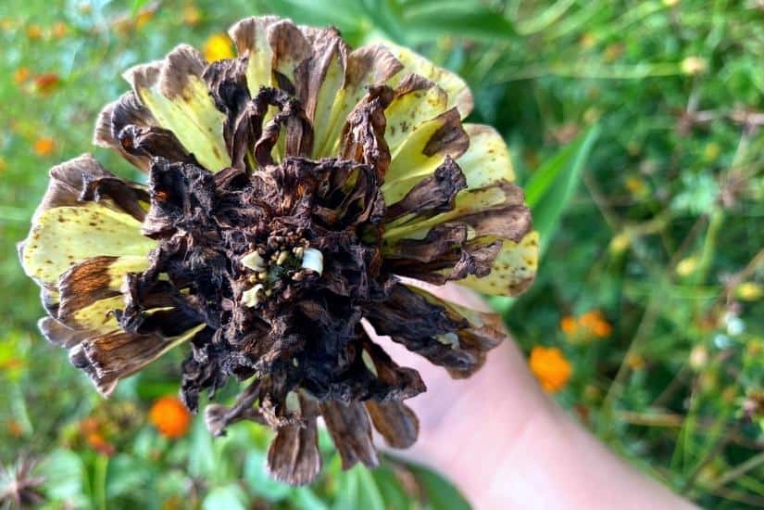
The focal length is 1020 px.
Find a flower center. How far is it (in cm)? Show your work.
Pixel: (278, 267)
Opposite edges: (242, 292), (313, 248)
Size in the image = sqrt((313 - 242)**2 + (292 - 248)**2) = 84 px
Physical size ~ 1.3 cm
Distance from the camera = focal length * physical size / size in the image = 1020 * 1.3 / 84 = 15.8 cm
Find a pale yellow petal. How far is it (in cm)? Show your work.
Pixel: (79, 239)
Opposite edges: (21, 252), (140, 226)
Size in the image = sqrt((140 - 21)**2 + (252 - 226)**2) = 122 px
Physical size ~ 2.0 cm
Distance from the camera = focal length * physical size / size in the image = 1020 * 2.0 / 122 = 16.7 cm
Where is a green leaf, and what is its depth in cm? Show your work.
Pixel: (557, 184)
Opposite edges: (542, 253), (594, 124)
Size in the image = sqrt((594 - 542)**2 + (253 - 124)**2) = 139 px
Physical size ~ 3.2 cm
Distance from the camera = focal length * physical size / size in the image = 1020 * 3.2 / 139 = 23.5 cm
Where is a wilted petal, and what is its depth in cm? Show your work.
Pixel: (437, 328)
Opposite edges: (370, 310), (493, 347)
Size in the image = sqrt((493 - 370)**2 + (347 - 310)**2) = 128 px
Physical size ~ 2.1 cm
Distance from the camera = focal length * physical size / size in the image = 1020 * 2.1 / 128 = 16.7 cm
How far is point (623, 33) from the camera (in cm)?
28.1
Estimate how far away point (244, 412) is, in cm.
17.7
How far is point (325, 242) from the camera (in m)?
0.157
